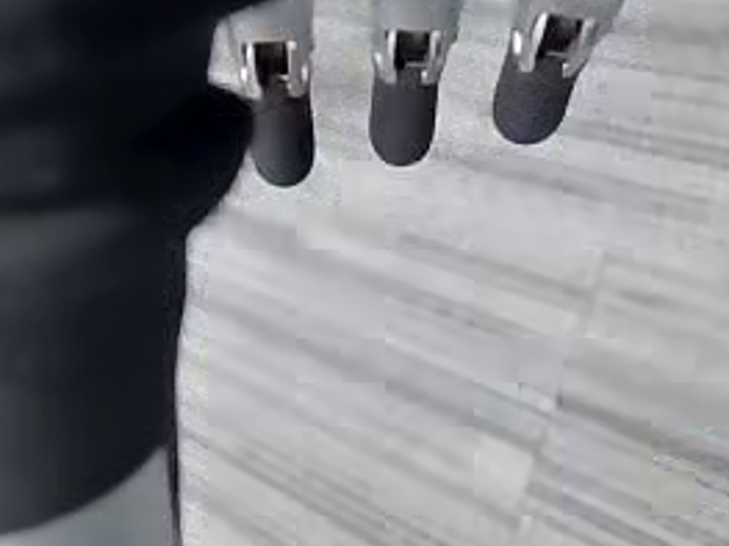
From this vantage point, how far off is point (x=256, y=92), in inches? 5.9 in
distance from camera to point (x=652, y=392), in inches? 22.8 in
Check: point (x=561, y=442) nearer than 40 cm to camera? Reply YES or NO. NO
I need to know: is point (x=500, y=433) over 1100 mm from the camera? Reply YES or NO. NO
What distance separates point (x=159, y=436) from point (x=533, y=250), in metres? 0.584 m
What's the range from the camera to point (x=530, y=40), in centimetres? 14.6 cm
